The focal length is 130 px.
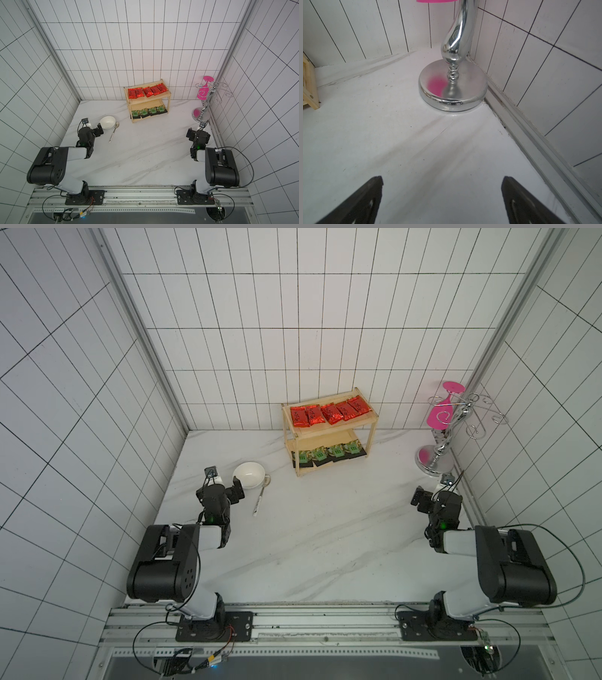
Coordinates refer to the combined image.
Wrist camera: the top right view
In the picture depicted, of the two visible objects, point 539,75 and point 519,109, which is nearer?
point 539,75

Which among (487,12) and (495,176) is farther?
(487,12)

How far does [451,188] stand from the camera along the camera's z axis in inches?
6.28

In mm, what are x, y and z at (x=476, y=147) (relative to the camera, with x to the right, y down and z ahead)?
(35, 51, 198)

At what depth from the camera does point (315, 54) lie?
31.0cm

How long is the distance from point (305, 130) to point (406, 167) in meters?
0.196

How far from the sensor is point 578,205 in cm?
16.4

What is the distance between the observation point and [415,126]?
216mm

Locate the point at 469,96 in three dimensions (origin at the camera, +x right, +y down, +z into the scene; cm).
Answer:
(3.1, -2.8, 24.5)

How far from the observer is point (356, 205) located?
6.4 centimetres

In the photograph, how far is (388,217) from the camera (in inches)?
5.31

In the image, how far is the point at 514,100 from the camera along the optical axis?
0.317 m

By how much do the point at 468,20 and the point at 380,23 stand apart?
0.912 ft

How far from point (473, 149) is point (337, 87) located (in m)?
0.327

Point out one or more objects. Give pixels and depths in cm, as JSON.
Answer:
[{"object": "chrome stand", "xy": [452, 83], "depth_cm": 26.4}]

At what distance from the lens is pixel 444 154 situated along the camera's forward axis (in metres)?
0.187

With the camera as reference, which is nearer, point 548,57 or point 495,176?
point 495,176

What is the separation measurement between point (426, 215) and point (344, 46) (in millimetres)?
435
